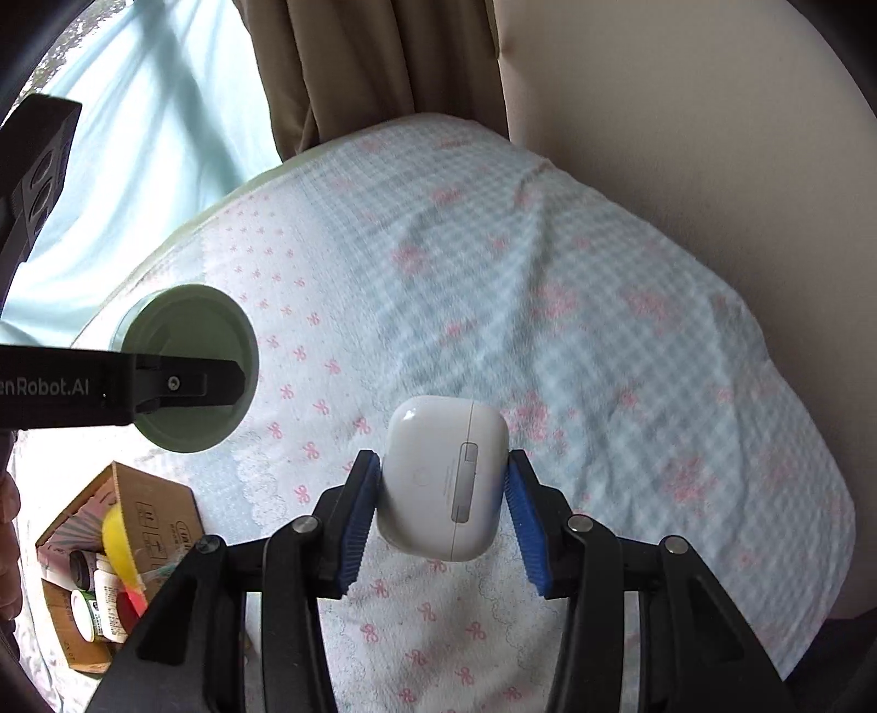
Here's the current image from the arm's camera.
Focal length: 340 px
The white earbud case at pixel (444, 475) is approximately 4.1 cm in width.
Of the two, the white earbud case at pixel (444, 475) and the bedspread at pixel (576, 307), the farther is the bedspread.
